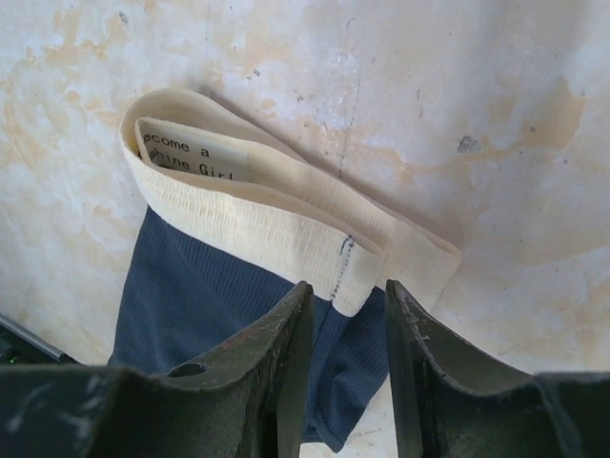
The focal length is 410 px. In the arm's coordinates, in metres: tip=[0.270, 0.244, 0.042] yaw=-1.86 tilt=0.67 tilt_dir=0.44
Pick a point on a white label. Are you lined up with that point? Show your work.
White label: at (184, 152)
Going straight down, the gripper lands at: (366, 273)
Gap right in the image ≈ -0.081 m
Gap up in the image ≈ 0.041 m
Image right, in the arm's axes = (cos(yaw), sin(yaw)) = (cos(-1.86), sin(-1.86)) = (-0.285, -0.958)
Image up, in the arm's axes = (-sin(yaw), cos(yaw)) = (0.958, -0.285)
Move = gap right × image right + gap up × image up = -0.081 × (-0.285, -0.958) + 0.041 × (0.958, -0.285) = (0.062, 0.066) m
Goal = tip + move = (0.270, 0.244) + (0.062, 0.066) = (0.332, 0.310) m
Distance to move = √(0.062² + 0.066²) = 0.091 m
Lined up (within 0.02 m)? 0.091 ≥ 0.02, so no
